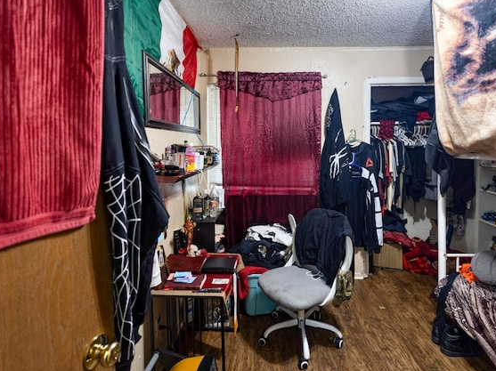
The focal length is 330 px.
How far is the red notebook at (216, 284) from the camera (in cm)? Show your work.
Edge pixels: (203, 282), (232, 285)
Real size ≈ 17.2 cm
Apparent size = √((232 - 203)² + (285 - 282)²) = 29 px
Depth = focal length × real size / apparent size = 330 × 17.2 / 29 = 195.7 cm
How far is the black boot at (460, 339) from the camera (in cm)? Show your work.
Edge pixels: (439, 348), (481, 348)
Real size ≈ 28.3 cm
Apparent size = 481 - 439 = 42 px
Depth = focal length × real size / apparent size = 330 × 28.3 / 42 = 222.4 cm
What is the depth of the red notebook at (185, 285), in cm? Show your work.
Edge pixels: (165, 283), (204, 281)
Real size ≈ 22.6 cm
Apparent size = √((204 - 165)² + (283 - 281)²) = 39 px
Depth = focal length × real size / apparent size = 330 × 22.6 / 39 = 191.2 cm
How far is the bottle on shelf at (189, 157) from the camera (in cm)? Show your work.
Edge pixels: (189, 142), (189, 172)
Real size ≈ 21.5 cm
Apparent size = 172 - 142 = 30 px
Depth = focal length × real size / apparent size = 330 × 21.5 / 30 = 236.5 cm
